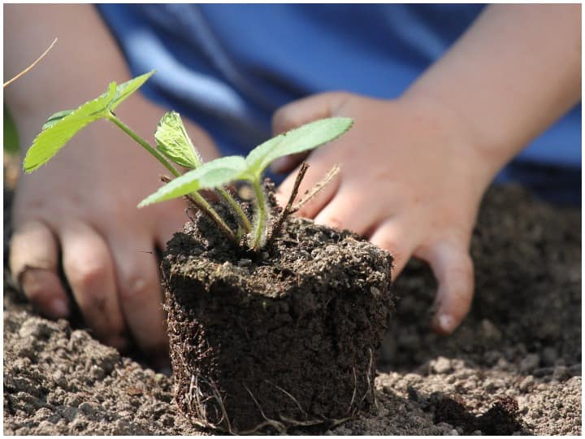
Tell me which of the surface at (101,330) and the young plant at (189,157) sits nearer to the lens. the young plant at (189,157)
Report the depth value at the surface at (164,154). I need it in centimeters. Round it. 31 cm
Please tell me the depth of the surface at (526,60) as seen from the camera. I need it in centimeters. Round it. 45 cm
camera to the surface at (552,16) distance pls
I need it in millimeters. 448 mm
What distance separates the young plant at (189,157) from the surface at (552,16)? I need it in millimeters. 211 mm
